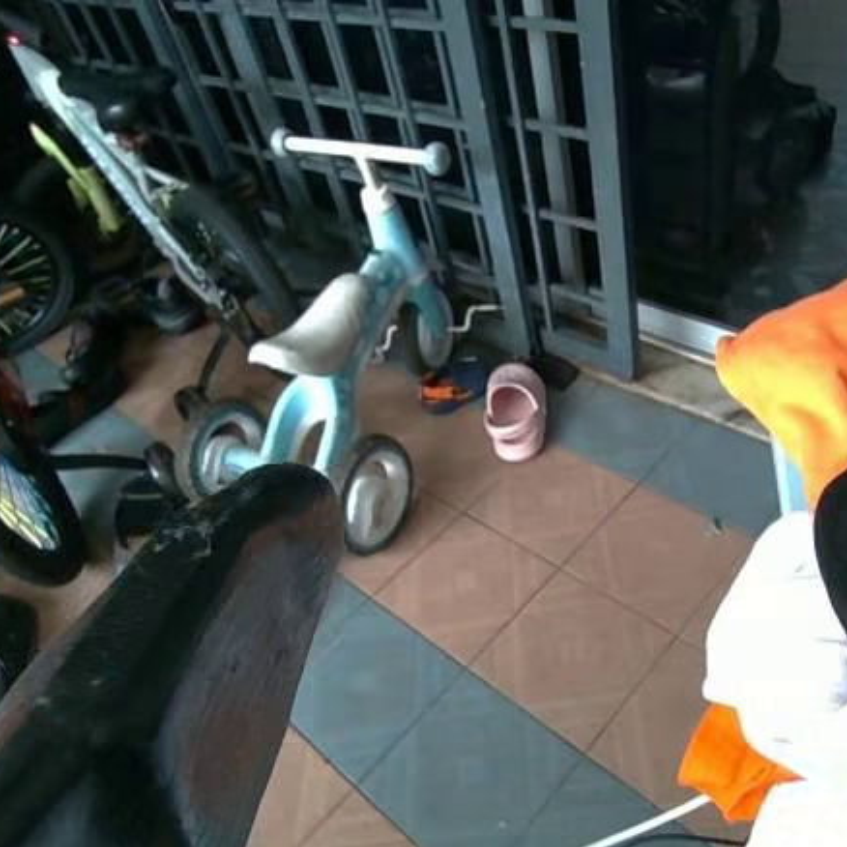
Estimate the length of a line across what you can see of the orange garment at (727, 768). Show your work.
True size ≈ 3.4 cm
Edge pixels: (695, 734), (760, 803)
Size in the image = √((760 - 695)² + (803 - 734)²) = 95 px
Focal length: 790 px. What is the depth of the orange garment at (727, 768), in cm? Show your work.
Distance from the camera = focal length · true size / size in the image = 790 · 3.4 / 95 = 28.3 cm
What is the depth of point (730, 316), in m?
1.256
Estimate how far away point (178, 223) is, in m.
1.371
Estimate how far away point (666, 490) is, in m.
1.144
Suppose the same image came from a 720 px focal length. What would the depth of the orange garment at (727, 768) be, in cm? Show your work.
Distance from the camera = focal length · true size / size in the image = 720 · 3.4 / 95 = 25.8 cm
